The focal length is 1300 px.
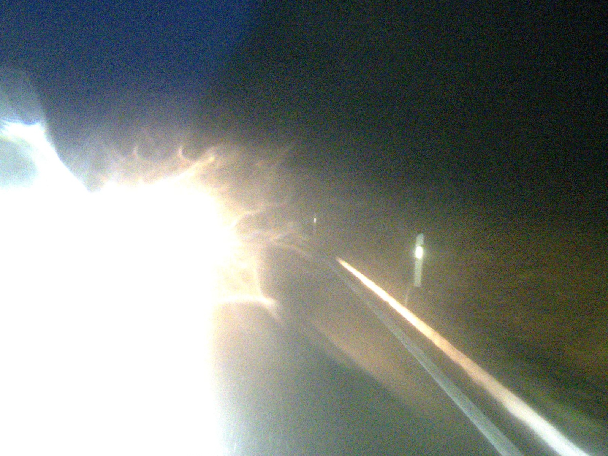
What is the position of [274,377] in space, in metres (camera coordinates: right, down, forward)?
(-0.27, 1.35, 11.77)

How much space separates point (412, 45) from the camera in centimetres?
4591

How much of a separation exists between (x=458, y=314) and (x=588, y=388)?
23.7 feet

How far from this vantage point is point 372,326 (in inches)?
666

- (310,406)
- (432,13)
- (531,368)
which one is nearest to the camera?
(310,406)

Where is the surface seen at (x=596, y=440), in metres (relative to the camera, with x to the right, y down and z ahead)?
(1.79, 1.29, 7.97)

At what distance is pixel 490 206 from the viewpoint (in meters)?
33.3

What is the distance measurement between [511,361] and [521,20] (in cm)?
2055

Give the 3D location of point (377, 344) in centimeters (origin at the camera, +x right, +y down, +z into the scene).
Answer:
(85, 133, 1497)

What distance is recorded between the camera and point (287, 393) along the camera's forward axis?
10.8 metres

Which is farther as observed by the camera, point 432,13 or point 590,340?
point 432,13

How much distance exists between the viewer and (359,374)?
12039 mm

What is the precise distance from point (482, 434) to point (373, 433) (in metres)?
0.74

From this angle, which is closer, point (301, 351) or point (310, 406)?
point (310, 406)

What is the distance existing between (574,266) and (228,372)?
934cm

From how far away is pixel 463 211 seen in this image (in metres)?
34.9

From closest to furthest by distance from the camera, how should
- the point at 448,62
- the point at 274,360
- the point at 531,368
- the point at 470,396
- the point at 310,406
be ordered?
the point at 310,406, the point at 470,396, the point at 531,368, the point at 274,360, the point at 448,62

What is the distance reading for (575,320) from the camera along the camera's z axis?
49.8 feet

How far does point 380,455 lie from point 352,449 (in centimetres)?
19

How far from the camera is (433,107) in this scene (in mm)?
45090

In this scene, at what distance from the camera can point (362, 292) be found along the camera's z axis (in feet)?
75.8

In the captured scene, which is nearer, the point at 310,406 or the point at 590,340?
the point at 310,406

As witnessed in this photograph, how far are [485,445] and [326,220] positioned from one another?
1978 inches
